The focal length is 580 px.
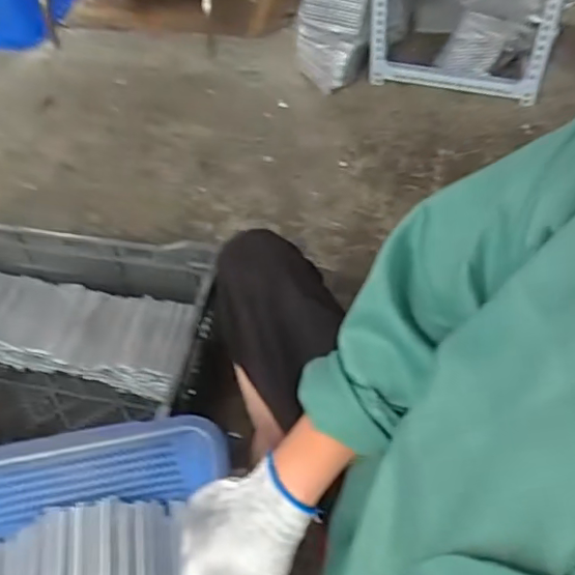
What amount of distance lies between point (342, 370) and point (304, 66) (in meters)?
1.446

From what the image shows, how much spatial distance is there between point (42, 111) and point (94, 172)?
36.3 cm

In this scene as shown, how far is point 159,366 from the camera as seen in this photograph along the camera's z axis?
991mm

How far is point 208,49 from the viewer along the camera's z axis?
1.919 meters

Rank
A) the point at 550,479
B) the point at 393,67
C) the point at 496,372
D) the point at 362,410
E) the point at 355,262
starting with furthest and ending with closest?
1. the point at 393,67
2. the point at 355,262
3. the point at 362,410
4. the point at 496,372
5. the point at 550,479

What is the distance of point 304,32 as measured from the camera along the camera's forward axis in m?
1.630

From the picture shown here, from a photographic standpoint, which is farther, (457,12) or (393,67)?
(457,12)

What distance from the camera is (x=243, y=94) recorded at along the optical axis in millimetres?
1714

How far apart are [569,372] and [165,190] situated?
1.292 meters

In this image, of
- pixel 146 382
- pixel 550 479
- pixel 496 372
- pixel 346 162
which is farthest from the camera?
pixel 346 162

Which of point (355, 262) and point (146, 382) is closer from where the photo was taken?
point (146, 382)

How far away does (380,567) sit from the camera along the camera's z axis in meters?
0.410

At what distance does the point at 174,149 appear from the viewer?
5.128 feet

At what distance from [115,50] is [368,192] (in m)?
1.045

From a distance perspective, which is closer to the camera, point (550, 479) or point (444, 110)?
point (550, 479)

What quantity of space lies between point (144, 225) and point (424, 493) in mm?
1135

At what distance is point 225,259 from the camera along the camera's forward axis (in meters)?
0.609

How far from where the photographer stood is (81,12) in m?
2.050

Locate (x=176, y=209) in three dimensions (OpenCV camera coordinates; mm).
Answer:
(-269, -189, 1394)

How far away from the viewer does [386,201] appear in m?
1.403

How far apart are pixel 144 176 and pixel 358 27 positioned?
2.362ft

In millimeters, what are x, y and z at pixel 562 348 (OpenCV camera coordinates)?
(122, 27, 266)

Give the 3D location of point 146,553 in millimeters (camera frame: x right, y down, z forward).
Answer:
(-155, 292, 646)
